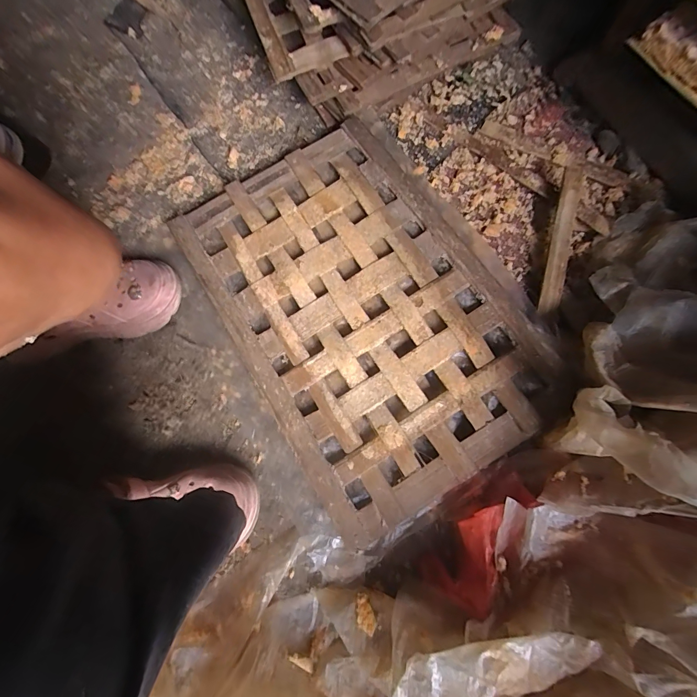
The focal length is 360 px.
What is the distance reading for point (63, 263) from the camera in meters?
0.164

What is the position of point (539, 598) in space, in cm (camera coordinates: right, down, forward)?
(19.4, 25.4, 37.0)

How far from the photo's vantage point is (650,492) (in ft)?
1.199

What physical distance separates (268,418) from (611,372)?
1.414 feet

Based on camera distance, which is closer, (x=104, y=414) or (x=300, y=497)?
(x=300, y=497)

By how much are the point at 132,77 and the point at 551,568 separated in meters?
1.085

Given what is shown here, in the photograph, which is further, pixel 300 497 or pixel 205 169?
pixel 205 169

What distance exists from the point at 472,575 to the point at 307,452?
0.230m

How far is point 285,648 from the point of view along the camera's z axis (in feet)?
1.374

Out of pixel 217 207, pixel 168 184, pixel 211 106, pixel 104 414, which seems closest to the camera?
pixel 104 414

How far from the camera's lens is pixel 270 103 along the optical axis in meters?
0.687

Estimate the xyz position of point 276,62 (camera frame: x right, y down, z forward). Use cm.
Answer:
(-11.7, -46.6, 59.1)

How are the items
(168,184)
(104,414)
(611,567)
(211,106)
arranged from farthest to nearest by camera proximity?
(211,106), (168,184), (104,414), (611,567)

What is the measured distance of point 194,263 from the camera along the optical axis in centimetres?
54.9

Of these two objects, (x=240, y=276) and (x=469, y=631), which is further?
(x=240, y=276)

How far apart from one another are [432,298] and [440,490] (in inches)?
9.86

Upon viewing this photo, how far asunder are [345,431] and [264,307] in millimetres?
210

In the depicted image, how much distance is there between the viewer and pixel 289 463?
19.02 inches

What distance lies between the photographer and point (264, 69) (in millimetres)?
713

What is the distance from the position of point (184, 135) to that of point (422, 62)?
454mm

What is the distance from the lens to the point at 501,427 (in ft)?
1.498

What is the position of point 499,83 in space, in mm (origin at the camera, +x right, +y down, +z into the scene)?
(286, -501, 687)

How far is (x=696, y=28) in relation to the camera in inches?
18.92
